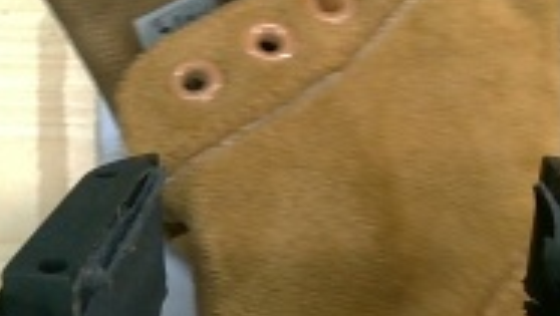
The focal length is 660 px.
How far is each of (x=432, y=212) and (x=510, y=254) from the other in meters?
0.02

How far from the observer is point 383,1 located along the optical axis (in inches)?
5.10

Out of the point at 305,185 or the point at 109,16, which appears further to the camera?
the point at 109,16

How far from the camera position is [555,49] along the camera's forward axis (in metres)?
0.13

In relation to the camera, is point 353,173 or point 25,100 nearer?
point 353,173

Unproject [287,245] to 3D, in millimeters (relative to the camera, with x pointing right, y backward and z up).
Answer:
(1, -112, -15)

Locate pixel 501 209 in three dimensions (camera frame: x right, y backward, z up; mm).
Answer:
(42, -123, -10)

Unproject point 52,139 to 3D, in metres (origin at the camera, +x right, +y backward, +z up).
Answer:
(-0.077, -0.224, 0.006)

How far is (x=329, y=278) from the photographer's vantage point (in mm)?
114

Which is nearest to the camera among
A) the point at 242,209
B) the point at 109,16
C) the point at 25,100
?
the point at 242,209

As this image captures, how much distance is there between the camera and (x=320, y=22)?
127 millimetres

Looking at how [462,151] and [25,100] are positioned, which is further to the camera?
[25,100]

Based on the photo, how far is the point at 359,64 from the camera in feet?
0.41

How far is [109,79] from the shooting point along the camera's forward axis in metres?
0.15

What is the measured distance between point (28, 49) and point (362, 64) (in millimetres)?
151

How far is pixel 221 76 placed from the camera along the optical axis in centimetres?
12.2

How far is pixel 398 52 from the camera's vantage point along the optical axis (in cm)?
12.6

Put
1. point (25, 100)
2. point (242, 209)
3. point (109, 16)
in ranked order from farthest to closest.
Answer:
1. point (25, 100)
2. point (109, 16)
3. point (242, 209)

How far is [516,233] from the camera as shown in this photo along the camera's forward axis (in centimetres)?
12.2

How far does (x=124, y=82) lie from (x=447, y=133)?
6.1 centimetres

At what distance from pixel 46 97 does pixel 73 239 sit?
0.17m

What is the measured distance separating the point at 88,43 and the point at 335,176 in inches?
2.59

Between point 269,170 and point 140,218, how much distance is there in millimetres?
35
